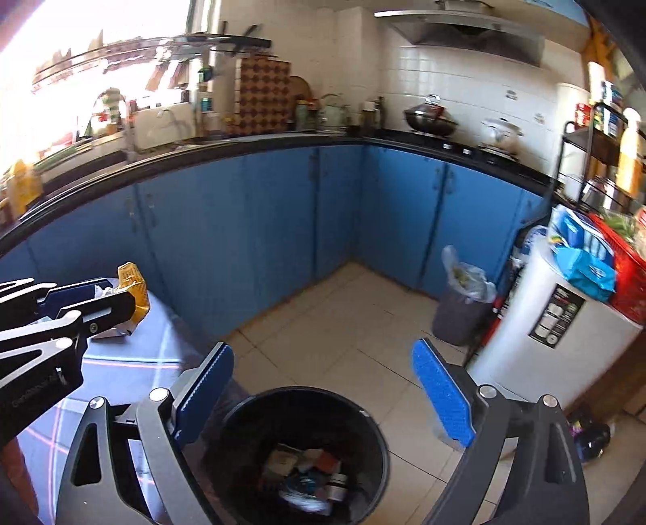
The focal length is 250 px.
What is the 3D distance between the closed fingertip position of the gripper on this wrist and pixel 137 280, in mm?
147

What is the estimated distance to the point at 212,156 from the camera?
646mm

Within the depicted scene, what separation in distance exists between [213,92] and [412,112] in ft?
3.479

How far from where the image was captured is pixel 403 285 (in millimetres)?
1416

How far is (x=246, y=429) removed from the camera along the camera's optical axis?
31.3 cm

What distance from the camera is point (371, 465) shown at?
285mm

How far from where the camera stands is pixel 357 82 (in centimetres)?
122.9

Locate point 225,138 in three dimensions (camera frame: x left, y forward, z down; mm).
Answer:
(457, 983, -642)

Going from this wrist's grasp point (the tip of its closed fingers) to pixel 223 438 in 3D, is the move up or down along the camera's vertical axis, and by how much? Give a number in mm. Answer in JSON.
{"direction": "down", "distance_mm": 178}

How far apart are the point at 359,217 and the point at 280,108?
2.514ft

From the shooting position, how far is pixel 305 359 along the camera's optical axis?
0.970 meters

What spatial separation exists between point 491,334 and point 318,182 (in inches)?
35.90

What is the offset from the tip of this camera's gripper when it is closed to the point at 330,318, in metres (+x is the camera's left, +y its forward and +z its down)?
(-0.037, 1.049, 0.173)

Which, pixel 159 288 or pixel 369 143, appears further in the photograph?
pixel 369 143

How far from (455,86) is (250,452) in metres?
1.928

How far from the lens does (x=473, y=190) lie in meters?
0.905

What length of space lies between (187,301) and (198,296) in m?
0.045

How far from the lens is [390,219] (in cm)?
126.2

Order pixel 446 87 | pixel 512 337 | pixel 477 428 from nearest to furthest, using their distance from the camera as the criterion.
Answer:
pixel 477 428, pixel 512 337, pixel 446 87

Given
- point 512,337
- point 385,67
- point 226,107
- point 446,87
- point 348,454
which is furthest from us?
point 385,67

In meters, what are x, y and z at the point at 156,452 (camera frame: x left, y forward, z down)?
(0.045, 0.042, 0.048)

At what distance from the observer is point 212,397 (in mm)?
84

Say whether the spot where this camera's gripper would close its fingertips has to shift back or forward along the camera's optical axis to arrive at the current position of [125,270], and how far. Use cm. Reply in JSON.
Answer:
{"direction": "forward", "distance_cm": 2.2}

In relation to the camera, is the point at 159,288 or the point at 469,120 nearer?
the point at 159,288

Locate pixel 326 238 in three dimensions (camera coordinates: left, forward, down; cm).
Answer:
(-2.0, 126.9, -18.2)

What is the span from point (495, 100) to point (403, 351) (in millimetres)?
1545

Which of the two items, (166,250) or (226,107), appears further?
(226,107)
